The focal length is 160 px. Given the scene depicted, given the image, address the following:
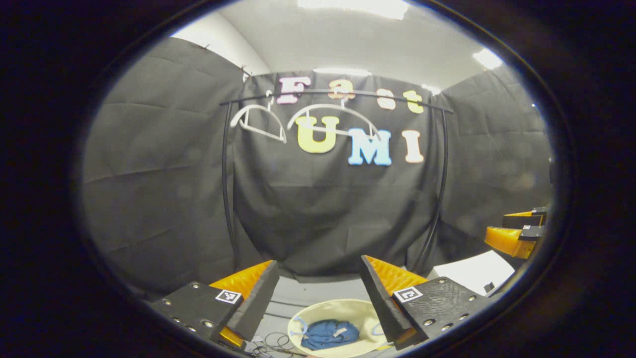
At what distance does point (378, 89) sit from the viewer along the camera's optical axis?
1.046 meters

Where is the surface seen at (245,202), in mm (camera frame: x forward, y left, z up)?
(1132, 567, -196)

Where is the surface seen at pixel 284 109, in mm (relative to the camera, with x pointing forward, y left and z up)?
(1146, 268, 647)

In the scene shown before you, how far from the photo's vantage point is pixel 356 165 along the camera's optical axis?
1.101m

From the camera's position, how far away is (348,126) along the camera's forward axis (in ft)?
3.572

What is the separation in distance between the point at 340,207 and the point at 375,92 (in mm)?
1088

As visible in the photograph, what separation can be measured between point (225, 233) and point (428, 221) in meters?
1.632

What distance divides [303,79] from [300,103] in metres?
0.314

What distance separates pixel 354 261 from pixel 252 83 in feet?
6.788

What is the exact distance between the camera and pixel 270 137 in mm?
1118

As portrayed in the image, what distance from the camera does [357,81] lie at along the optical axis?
107.3cm

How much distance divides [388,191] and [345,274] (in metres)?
0.943

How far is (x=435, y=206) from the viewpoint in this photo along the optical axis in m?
1.056

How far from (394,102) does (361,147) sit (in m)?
0.535

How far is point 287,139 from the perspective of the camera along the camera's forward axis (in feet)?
3.641

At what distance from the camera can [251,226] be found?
1.167m

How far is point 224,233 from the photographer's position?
98.0 centimetres

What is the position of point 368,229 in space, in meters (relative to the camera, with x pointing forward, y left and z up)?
(1.139, -0.394, -0.438)
